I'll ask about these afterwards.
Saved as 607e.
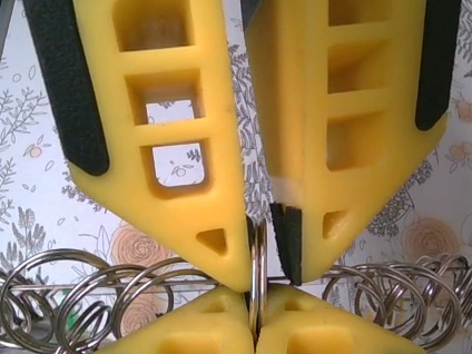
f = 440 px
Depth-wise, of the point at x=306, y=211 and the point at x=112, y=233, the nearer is the point at x=306, y=211.
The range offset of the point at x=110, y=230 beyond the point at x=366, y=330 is 21.5 cm.
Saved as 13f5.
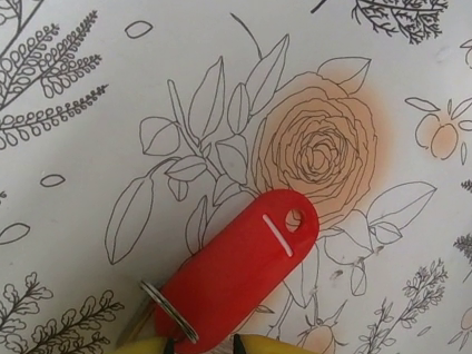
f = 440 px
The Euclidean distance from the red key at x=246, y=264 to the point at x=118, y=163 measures 3.7 cm.
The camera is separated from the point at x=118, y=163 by 8.9 cm.
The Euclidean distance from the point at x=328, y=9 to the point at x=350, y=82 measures 1.8 cm.
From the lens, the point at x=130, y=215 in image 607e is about 7.0 cm away.
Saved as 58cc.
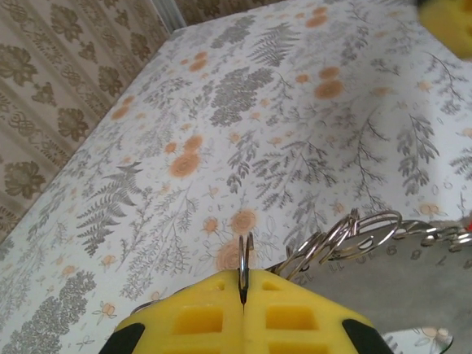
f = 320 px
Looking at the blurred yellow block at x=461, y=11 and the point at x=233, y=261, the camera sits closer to the blurred yellow block at x=461, y=11.
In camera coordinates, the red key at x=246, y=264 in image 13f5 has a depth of 10.1 cm.
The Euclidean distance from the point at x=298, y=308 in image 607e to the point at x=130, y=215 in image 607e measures 3.5 cm.
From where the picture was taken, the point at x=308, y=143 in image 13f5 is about 11.0 cm away.
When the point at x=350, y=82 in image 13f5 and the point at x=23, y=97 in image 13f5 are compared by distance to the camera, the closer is the point at x=23, y=97 in image 13f5.
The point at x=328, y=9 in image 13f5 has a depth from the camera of 10.5 cm.
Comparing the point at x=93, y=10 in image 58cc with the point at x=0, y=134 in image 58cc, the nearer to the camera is the point at x=0, y=134 in image 58cc.
